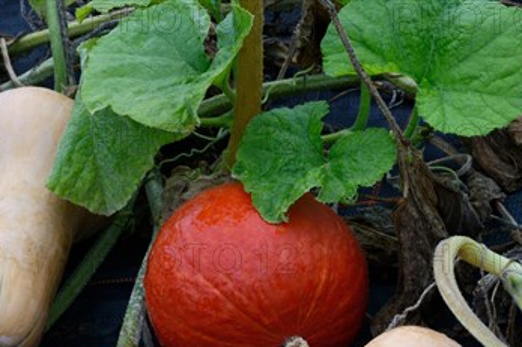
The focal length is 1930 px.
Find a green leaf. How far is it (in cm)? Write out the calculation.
Position in the image: (306, 159)
Edges: (233, 167), (394, 153)
Span in the image = √((394 − 233)² + (167 − 153)²) = 162 px
Actual span ≈ 12.2 cm
Depth = focal length × actual span / span in the image = 1930 × 12.2 / 162 = 145.3 cm
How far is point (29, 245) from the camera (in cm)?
153.6
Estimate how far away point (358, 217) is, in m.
1.58
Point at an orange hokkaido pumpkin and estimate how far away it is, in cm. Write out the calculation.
Position in the image: (253, 290)
Edges: (146, 290), (366, 289)
Span in the image = √((366 − 146)² + (290 − 289)²) = 220 px
Actual span ≈ 16.5 cm
Depth = focal length × actual span / span in the image = 1930 × 16.5 / 220 = 144.8 cm
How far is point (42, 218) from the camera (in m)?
1.56
